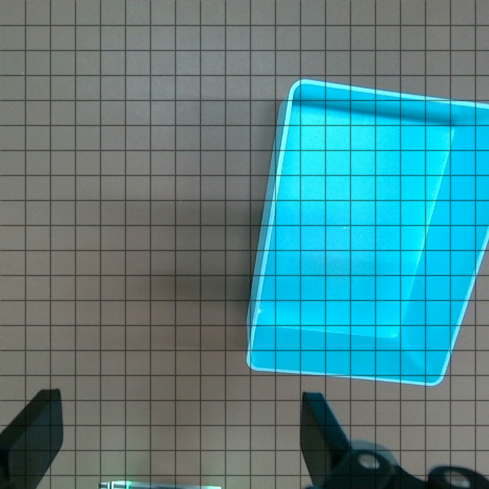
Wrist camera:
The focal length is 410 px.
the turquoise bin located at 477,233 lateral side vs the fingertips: right
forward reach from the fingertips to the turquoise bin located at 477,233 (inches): 11.2
